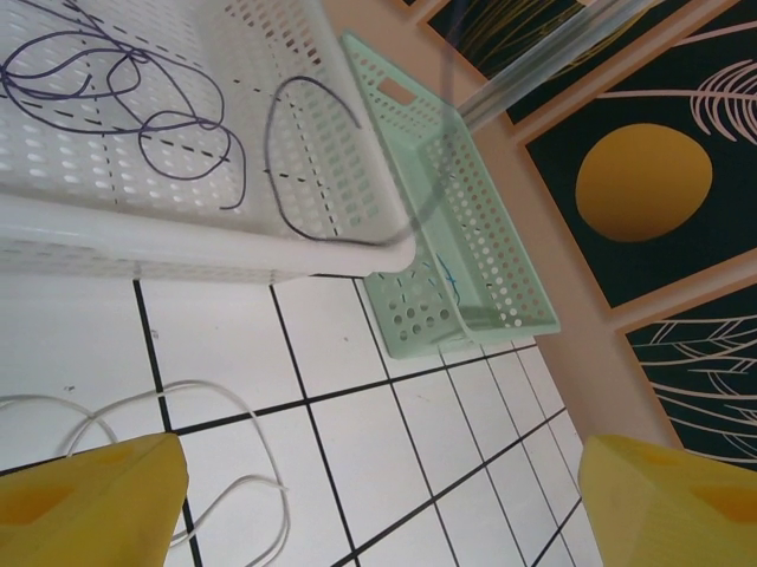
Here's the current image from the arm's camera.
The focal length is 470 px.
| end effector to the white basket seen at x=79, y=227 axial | 0.07 m. |
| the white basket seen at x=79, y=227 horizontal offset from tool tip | Left: 0.09 m. |
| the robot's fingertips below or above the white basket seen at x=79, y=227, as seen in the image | Below. |
